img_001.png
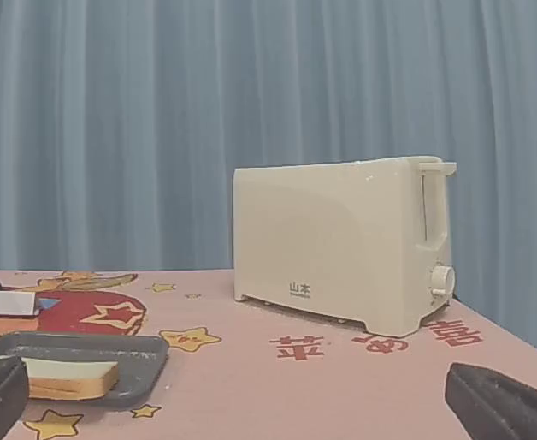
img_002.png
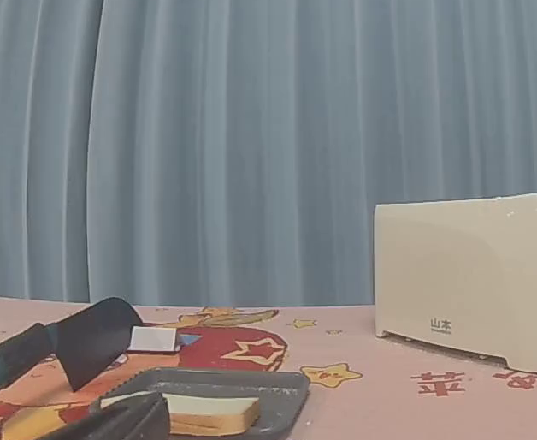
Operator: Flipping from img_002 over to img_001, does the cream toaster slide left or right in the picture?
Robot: left
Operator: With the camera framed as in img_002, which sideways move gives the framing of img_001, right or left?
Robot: right
